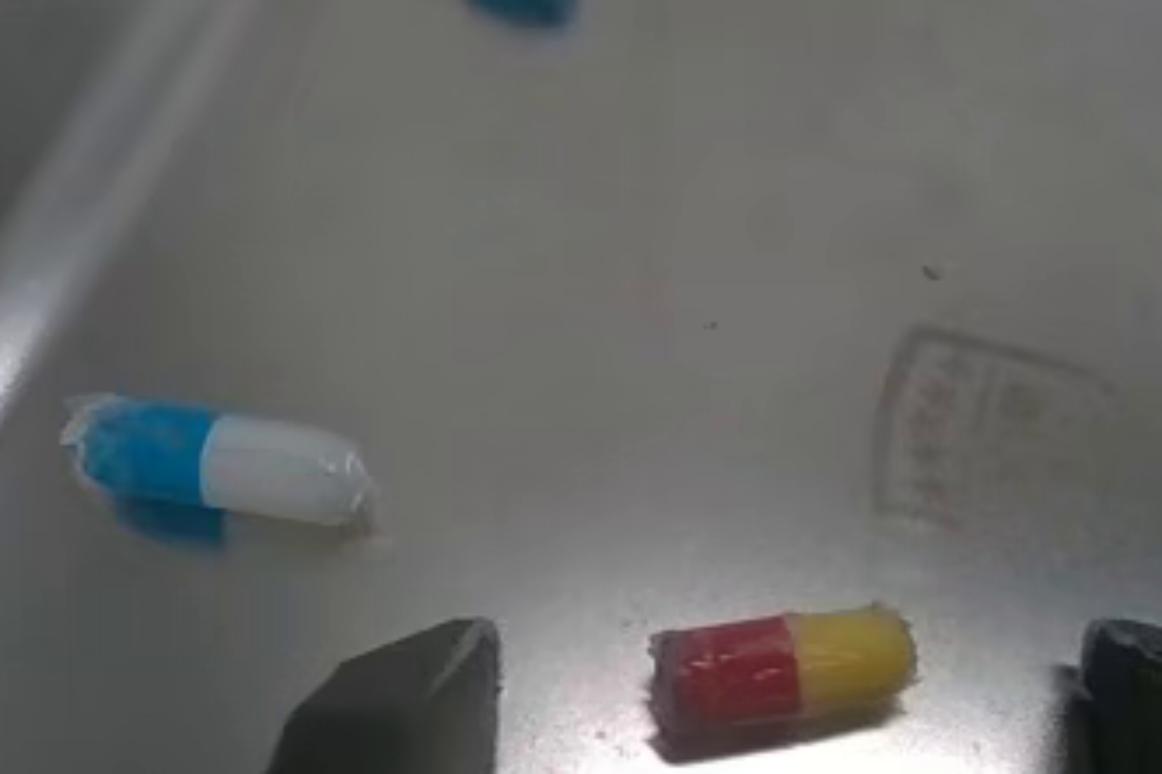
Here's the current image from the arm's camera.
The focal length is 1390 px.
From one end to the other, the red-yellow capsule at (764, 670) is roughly 0.019 meters.
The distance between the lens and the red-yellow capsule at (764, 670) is 0.100 meters.
